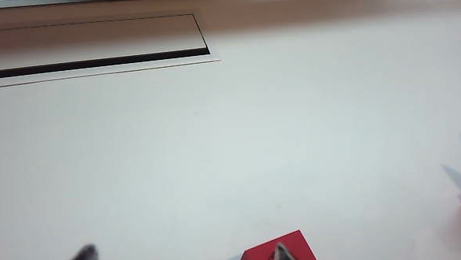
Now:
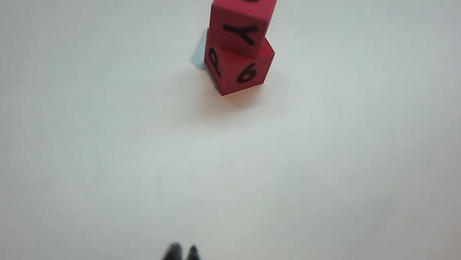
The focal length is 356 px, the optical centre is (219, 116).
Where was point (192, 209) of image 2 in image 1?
out of view
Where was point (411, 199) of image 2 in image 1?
out of view
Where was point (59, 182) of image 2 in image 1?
out of view
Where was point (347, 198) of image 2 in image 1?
out of view
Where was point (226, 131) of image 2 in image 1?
out of view
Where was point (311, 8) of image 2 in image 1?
[354, 184]
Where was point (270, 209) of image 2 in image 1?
out of view
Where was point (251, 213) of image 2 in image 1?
out of view
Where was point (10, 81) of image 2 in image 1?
out of view
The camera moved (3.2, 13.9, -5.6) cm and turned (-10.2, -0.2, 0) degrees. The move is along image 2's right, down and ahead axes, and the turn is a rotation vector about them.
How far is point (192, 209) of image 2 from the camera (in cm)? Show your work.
Same point in image 1: out of view, so can't triangulate
Estimated depth ≈ 30.7 cm
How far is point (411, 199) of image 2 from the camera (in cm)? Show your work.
Same point in image 1: out of view, so can't triangulate
Estimated depth ≈ 33.5 cm
